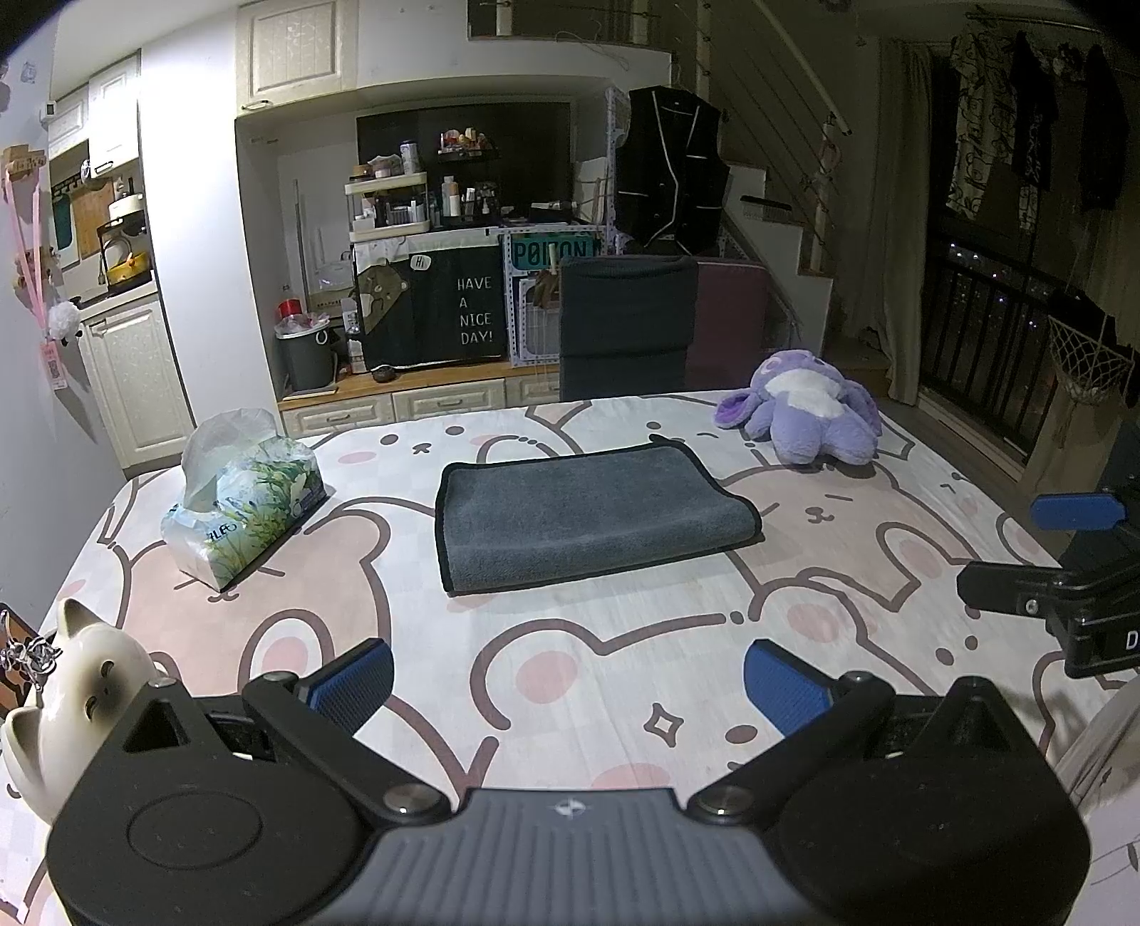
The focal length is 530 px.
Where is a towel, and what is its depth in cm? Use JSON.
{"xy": [591, 516], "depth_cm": 52.1}
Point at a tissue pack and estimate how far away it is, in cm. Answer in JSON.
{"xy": [246, 502], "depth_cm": 44.6}
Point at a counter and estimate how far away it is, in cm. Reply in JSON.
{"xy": [570, 654], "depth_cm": 39.7}
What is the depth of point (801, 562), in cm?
47.9
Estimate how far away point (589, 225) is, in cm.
196.1
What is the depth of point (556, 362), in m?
2.218
